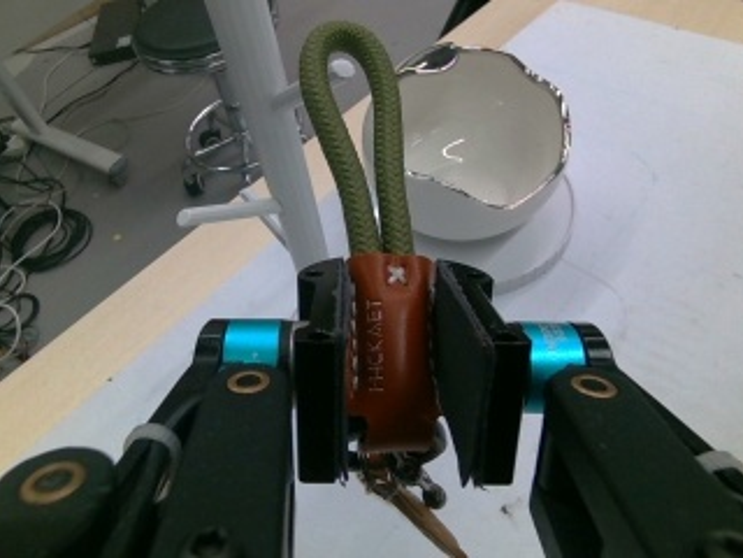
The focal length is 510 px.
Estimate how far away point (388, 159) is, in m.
0.116
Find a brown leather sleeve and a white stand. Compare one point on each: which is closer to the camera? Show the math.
Brown leather sleeve: at (391, 380), depth ≈ 9.6 cm
White stand: at (89, 154), depth ≈ 147.4 cm
Compare the depths: 9.6 < 147.4
Answer: brown leather sleeve
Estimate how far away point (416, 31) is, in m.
1.787
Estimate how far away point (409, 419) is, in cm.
9.6
